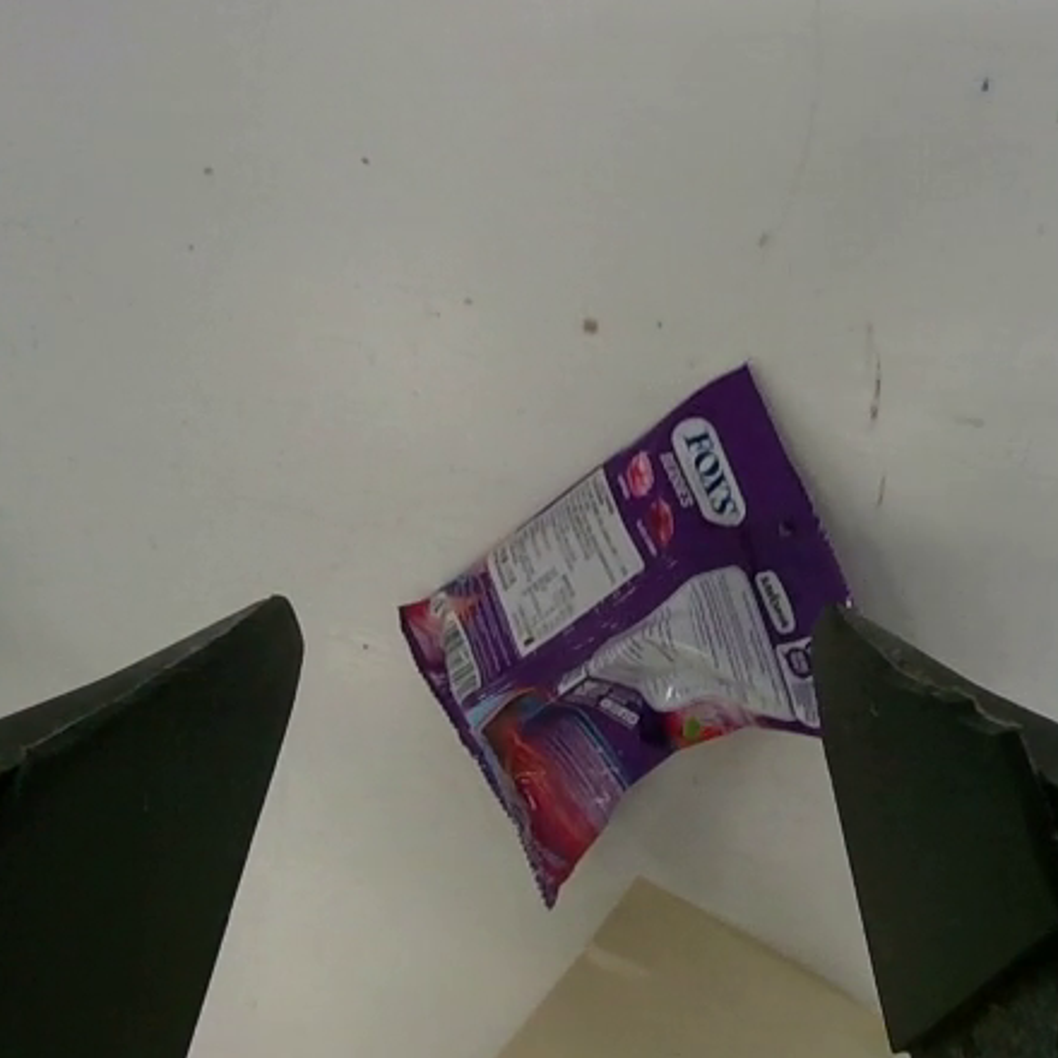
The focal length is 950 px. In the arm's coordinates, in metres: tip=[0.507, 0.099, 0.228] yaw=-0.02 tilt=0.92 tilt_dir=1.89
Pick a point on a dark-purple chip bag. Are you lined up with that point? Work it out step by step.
Dark-purple chip bag: at (633, 626)
Spot straight below the gripper: (791, 548)
Gap right in the image: about -0.048 m
Gap up in the image: about -0.027 m
Image right, in the arm's axes = (cos(yaw), sin(yaw)) = (cos(-0.02), sin(-0.02)) = (1.000, -0.020)
Image up, in the arm's axes = (-sin(yaw), cos(yaw)) = (0.020, 1.000)
Move = gap right * image right + gap up * image up = -0.048 * (1.000, -0.020) + (-0.027) * (0.020, 1.000) = (-0.049, -0.026) m
Target = tip + move = (0.507, 0.099) + (-0.049, -0.026) = (0.458, 0.073) m
Length of the move = sqrt((-0.049)^2 + (-0.026)^2) = 0.055 m
Lined up (within 0.02 m)? 0.055 >= 0.02, so no
